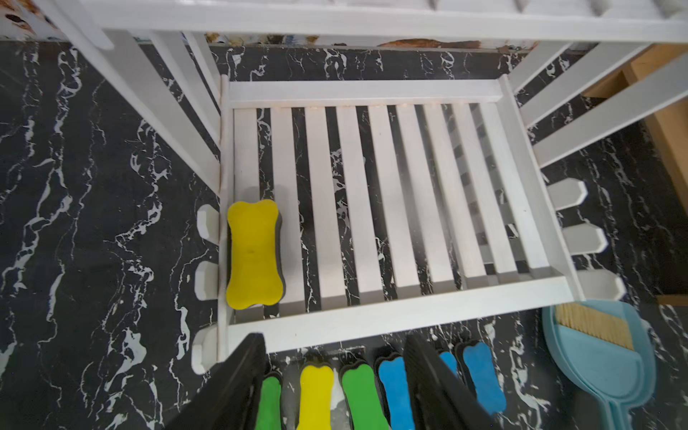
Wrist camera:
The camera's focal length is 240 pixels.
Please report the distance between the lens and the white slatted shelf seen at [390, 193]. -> 21.1 cm
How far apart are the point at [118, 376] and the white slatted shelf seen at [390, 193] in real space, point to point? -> 34.4 cm
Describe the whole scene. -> A white slatted rack stands on a dark surface, with a yellow eraser-like block resting on its left side. More blocks in green, yellow and blue are lined up in front of it, near the dark gripper fingers. A blue dustpan and brush lie to the right, near a cardboard box.
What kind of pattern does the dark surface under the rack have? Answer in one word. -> Marbled
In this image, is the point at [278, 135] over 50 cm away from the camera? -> no
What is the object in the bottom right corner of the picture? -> It is a light blue dustpan with a bristled brush resting in it.
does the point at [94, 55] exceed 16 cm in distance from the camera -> no
